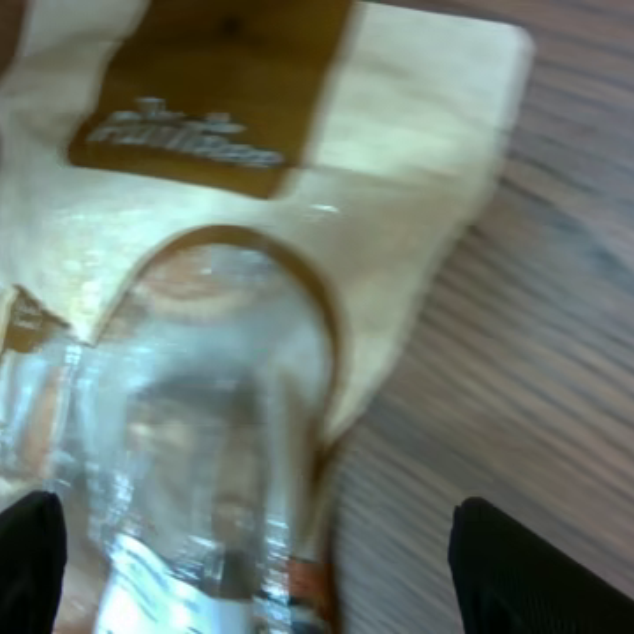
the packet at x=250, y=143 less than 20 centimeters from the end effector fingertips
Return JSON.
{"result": true}
